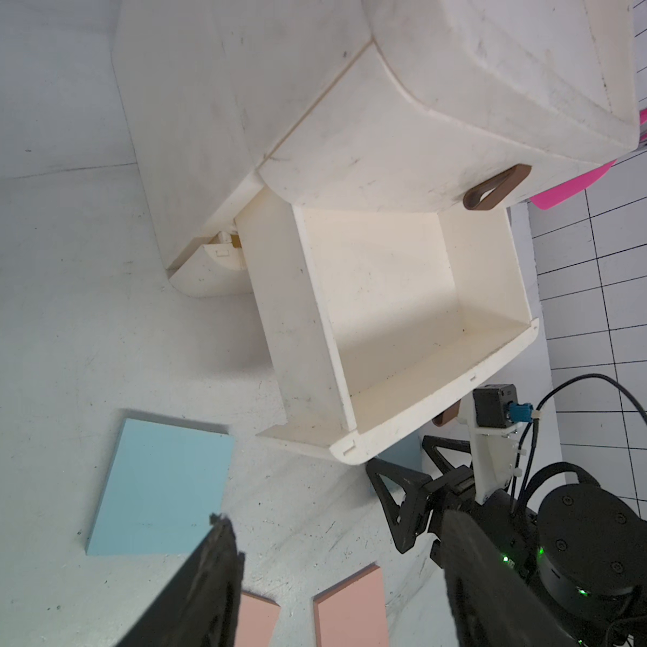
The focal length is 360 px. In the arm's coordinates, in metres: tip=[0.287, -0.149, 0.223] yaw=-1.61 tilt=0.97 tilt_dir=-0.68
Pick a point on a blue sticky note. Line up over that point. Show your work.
Blue sticky note: pixel (170, 466)
Spot straight below the gripper: (136, 465)
Gap right in the picture ≈ 0.021 m
Gap up in the picture ≈ -0.002 m
Picture right, in the arm's axes = (cos(yaw), sin(yaw)) = (cos(-1.61), sin(-1.61)) = (-0.039, -0.999)
Picture up, in the arm's axes = (-sin(yaw), cos(yaw)) = (0.999, -0.039)
Move = gap right × picture right + gap up × picture up = 0.021 × (-0.039, -0.999) + (-0.002) × (0.999, -0.039) = (-0.003, -0.021) m
Goal = tip + move = (0.287, -0.149) + (-0.003, -0.021) = (0.284, -0.170) m
Length of the move = √((-0.003)² + (-0.021)²) = 0.021 m
Lined up to begin with (within 0.02 m)? 0.021 ≥ 0.02, so no
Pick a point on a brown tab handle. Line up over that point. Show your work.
Brown tab handle: pixel (501, 183)
Spot straight below the gripper: (136, 465)
Gap right in the picture ≈ 0.128 m
Gap up in the picture ≈ 0.153 m
Picture right, in the arm's axes = (cos(yaw), sin(yaw)) = (cos(-1.61), sin(-1.61)) = (-0.039, -0.999)
Picture up, in the arm's axes = (-sin(yaw), cos(yaw)) = (0.999, -0.039)
Move = gap right × picture right + gap up × picture up = 0.128 × (-0.039, -0.999) + 0.153 × (0.999, -0.039) = (0.148, -0.134) m
Goal = tip + move = (0.287, -0.149) + (0.148, -0.134) = (0.435, -0.283) m
Length of the move = √(0.148² + (-0.134)²) = 0.200 m
Lined up to begin with (within 0.02 m)? 0.200 ≥ 0.02, so no
